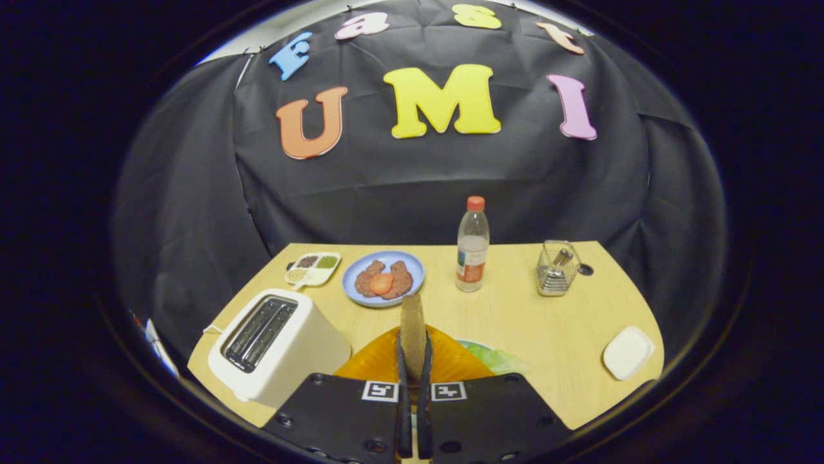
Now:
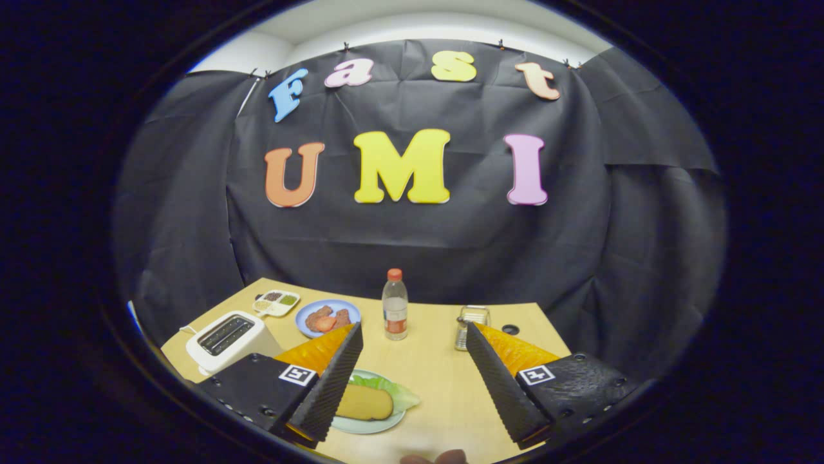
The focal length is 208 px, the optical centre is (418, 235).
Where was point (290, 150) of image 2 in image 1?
[306, 100]
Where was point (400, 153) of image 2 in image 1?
[440, 86]
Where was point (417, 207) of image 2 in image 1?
[466, 139]
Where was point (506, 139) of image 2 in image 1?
[548, 77]
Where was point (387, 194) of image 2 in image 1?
[430, 126]
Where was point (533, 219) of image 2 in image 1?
[583, 155]
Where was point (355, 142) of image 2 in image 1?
[385, 79]
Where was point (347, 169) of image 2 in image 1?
[379, 107]
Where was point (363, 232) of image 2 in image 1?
[407, 171]
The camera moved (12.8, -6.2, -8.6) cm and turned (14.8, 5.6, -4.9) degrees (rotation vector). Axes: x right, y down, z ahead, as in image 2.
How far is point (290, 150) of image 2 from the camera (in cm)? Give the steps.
Match in image 1: (306, 100)
Lens distortion: too large to triangulate
Depth by eye: about 75.2 cm
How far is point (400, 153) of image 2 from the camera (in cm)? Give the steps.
Match in image 1: (440, 86)
Lens distortion: too large to triangulate
Depth by eye: about 74.7 cm
